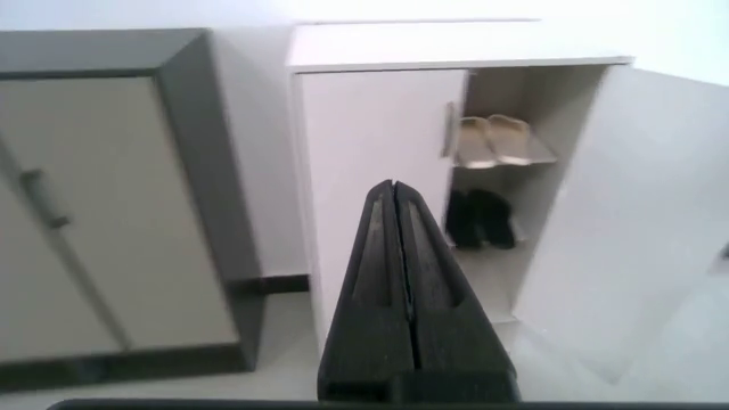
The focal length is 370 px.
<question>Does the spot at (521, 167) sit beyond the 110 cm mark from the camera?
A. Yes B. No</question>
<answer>B. No</answer>
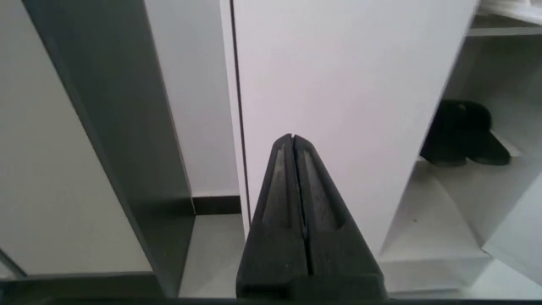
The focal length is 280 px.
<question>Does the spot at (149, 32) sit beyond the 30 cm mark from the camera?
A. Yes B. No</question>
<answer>A. Yes</answer>
